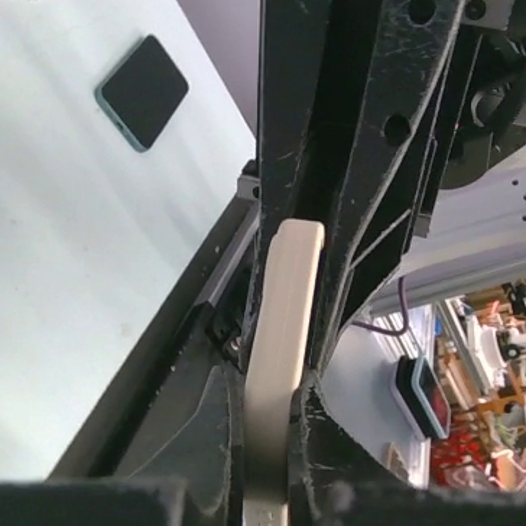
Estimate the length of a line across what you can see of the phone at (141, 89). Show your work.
Actual span: about 7.2 cm
Opposite edges: (117, 65), (170, 118)
Apparent span = sqrt((170 - 117)^2 + (118 - 65)^2) = 75 px
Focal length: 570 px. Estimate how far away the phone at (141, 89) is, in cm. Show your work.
Distance = focal length * actual span / apparent span = 570 * 7.2 / 75 = 54.7 cm
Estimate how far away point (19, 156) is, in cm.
42.0
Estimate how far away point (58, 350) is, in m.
0.403
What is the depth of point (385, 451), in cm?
86.9
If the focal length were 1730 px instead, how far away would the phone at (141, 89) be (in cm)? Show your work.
Distance = focal length * actual span / apparent span = 1730 * 7.2 / 75 = 166.1 cm
